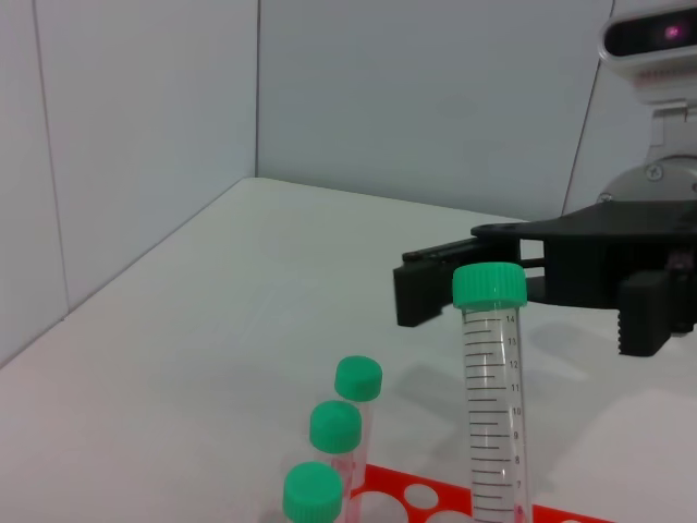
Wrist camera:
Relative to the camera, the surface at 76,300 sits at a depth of 52cm.
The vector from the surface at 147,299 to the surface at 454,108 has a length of 41cm.
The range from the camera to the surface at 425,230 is 73cm.
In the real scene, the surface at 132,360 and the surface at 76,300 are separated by 9cm, point to point.
